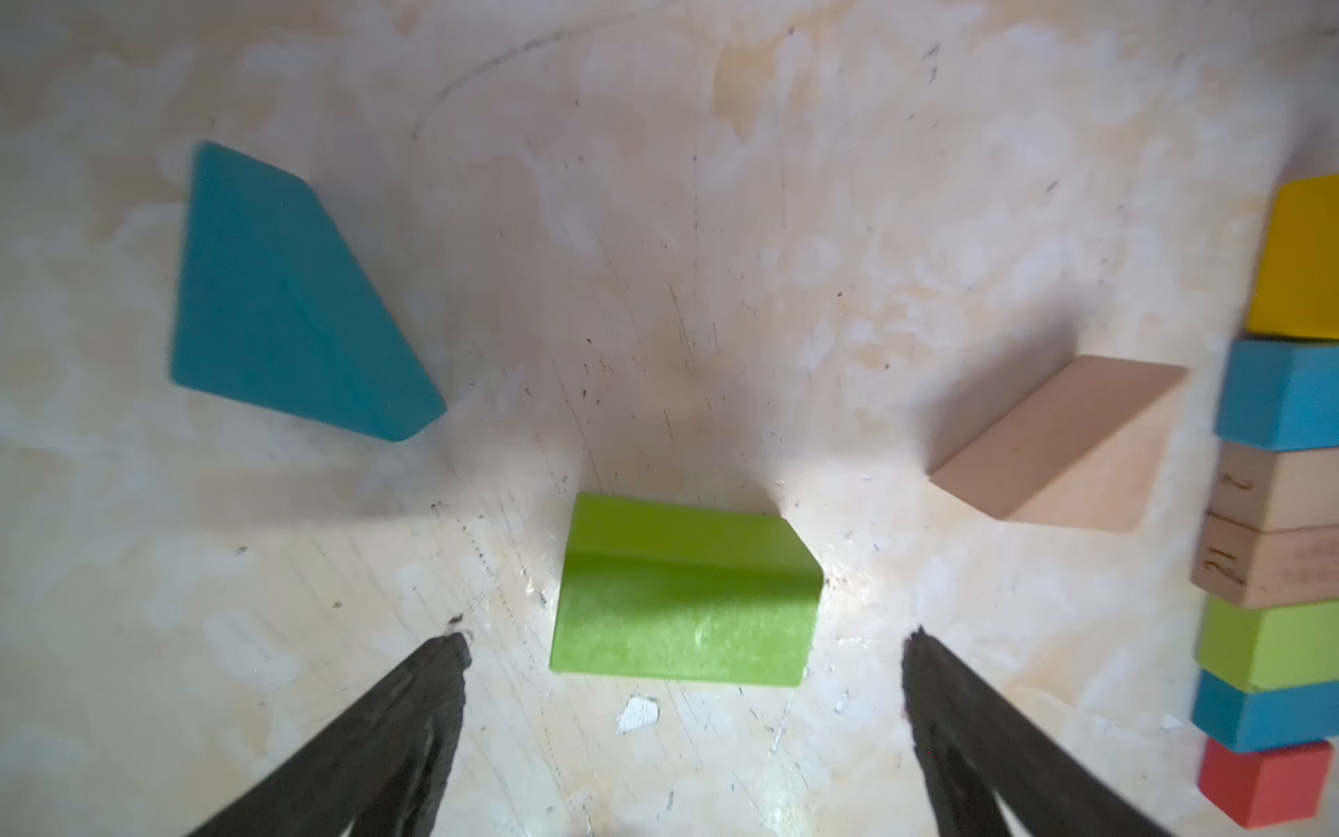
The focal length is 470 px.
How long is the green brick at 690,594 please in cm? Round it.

6 cm.

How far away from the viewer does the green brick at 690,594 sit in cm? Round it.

11 cm.

